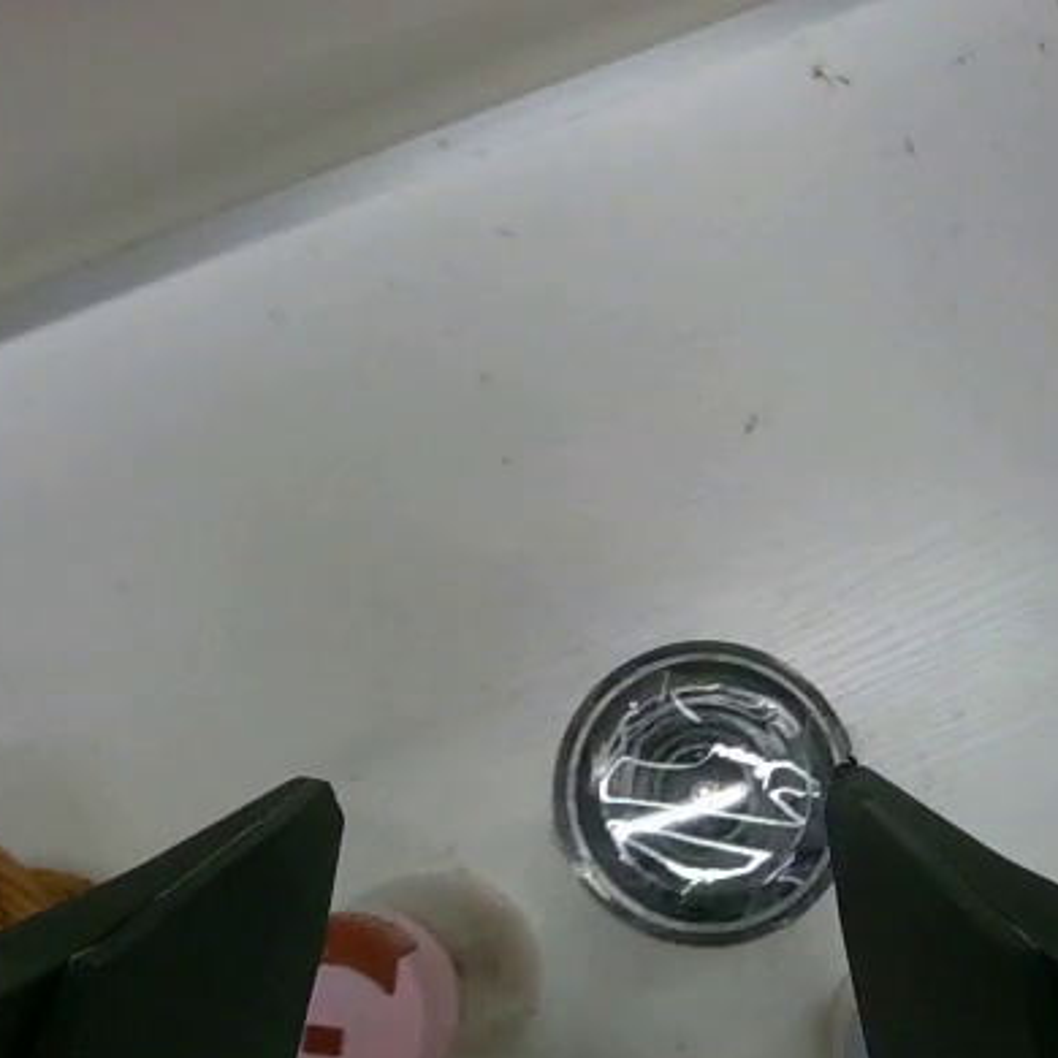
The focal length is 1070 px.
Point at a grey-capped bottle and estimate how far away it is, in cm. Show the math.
Location: (695, 793)
Edges: (672, 939), (725, 645)
Span in the image = sqrt((725 - 672)**2 + (939 - 645)**2) = 299 px
True span ~ 6.2 cm
Depth = focal length * true span / span in the image = 1070 * 6.2 / 299 = 22.2 cm
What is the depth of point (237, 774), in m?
0.363
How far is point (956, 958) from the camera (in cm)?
9.5
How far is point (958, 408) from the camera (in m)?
0.367
